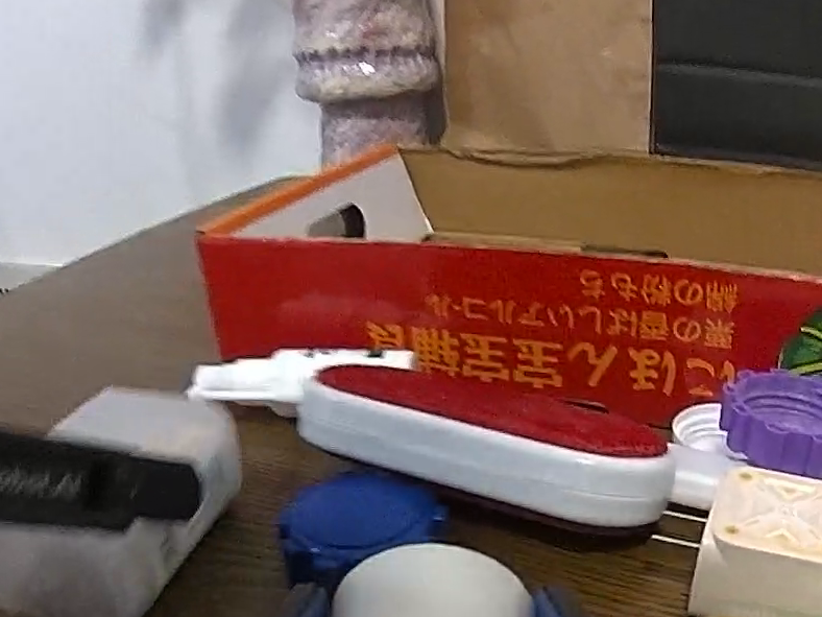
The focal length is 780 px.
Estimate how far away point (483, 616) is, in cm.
12.6
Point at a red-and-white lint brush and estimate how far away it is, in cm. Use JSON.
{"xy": [483, 440], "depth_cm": 23.3}
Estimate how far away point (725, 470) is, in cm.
23.4
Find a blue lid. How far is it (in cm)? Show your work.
Pixel: (363, 528)
Endpoints: (282, 555), (429, 488)
Span in the image = sqrt((429 - 282)^2 + (555 - 488)^2) = 162 px
Actual span: about 5.1 cm
Distance from the camera = focal length * actual span / span in the image = 780 * 5.1 / 162 = 24.6 cm
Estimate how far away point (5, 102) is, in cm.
105.4
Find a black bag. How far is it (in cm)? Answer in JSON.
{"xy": [817, 1], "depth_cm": 44.5}
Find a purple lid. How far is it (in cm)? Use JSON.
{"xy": [796, 424], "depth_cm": 23.0}
